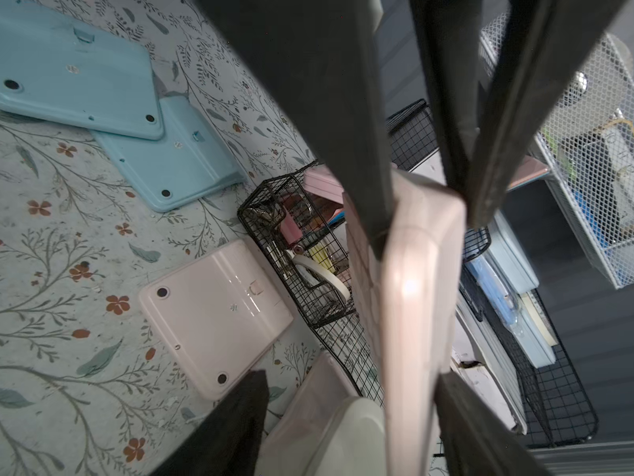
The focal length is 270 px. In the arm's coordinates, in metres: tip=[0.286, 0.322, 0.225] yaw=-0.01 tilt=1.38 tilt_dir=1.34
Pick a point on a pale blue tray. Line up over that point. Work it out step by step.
Pale blue tray: pixel (66, 73)
Spot straight below the gripper: (133, 460)
Error right in the image ≈ -0.206 m
Error up in the image ≈ 0.238 m
Image right, in the arm's axes = (cos(yaw), sin(yaw)) = (cos(-0.01), sin(-0.01)) = (1.000, -0.010)
Image up, in the arm's axes = (-sin(yaw), cos(yaw)) = (0.010, 1.000)
Move = error right * image right + error up * image up = -0.206 * (1.000, -0.010) + 0.238 * (0.010, 1.000) = (-0.204, 0.240) m
New position = tip + move = (0.286, 0.322) + (-0.204, 0.240) = (0.082, 0.562) m
Distance to move = sqrt((-0.204)^2 + 0.240^2) = 0.315 m
Lined up before the move (within 0.02 m)? 0.315 >= 0.02, so no
